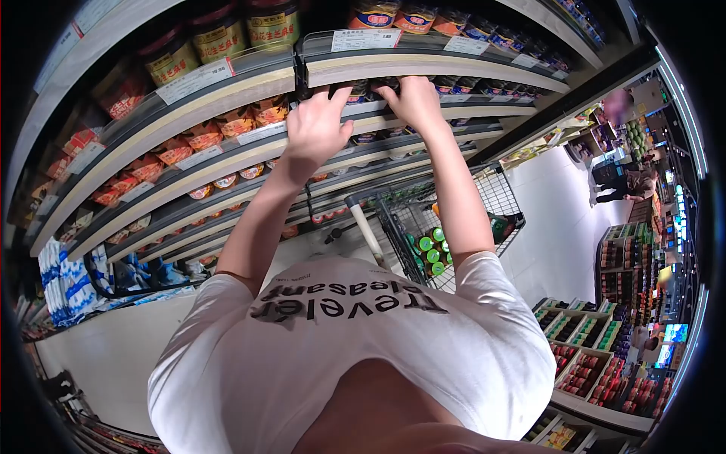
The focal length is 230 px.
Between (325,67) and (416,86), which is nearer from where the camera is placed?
(325,67)

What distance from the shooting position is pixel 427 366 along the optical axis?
0.606ft

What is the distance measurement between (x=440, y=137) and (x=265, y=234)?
31.0 cm

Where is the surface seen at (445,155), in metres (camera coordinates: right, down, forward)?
(0.138, -0.120, 0.338)

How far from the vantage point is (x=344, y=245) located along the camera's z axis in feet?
4.725

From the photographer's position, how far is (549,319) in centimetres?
135.0

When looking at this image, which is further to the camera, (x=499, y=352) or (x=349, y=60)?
(x=349, y=60)

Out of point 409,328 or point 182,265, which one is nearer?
point 409,328

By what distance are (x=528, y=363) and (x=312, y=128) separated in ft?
1.326

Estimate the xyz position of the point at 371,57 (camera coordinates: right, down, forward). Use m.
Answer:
(0.016, -0.221, 0.237)

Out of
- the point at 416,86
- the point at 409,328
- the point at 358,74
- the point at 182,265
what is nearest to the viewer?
the point at 409,328

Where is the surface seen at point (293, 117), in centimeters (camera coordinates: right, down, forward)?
(-9.8, -17.0, 31.1)

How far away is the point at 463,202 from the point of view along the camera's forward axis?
1.155 feet

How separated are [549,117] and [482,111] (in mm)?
365

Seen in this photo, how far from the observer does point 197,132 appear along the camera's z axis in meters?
0.281

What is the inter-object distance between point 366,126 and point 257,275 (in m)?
0.339

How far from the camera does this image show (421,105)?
31.6cm

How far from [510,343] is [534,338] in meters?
0.033

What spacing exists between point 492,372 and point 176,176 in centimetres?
57.0

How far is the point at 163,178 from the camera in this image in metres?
0.321

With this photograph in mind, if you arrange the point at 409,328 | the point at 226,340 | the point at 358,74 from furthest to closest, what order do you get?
the point at 358,74
the point at 409,328
the point at 226,340

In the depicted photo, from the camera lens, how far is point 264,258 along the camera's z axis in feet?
1.176

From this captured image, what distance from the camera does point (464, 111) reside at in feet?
1.640
